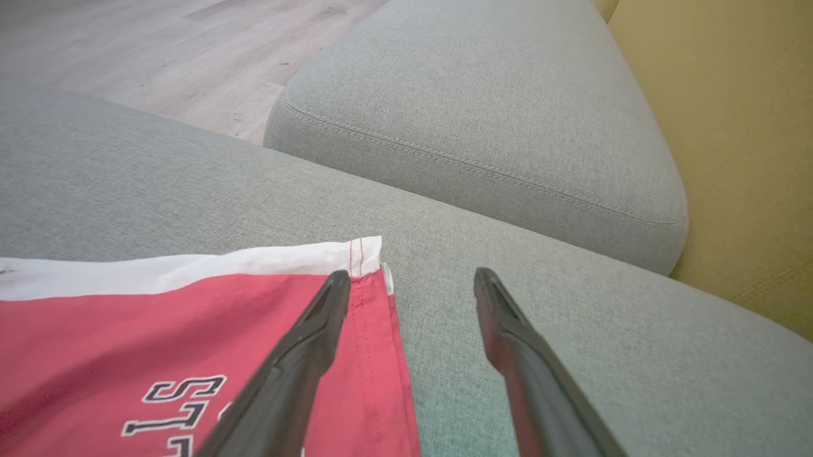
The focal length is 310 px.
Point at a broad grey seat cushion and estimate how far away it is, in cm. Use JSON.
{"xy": [472, 103], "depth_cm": 37.7}
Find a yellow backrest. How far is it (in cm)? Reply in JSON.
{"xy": [718, 52], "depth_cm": 44.1}
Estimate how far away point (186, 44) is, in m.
1.108
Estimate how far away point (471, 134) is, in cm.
35.5
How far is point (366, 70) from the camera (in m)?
0.393
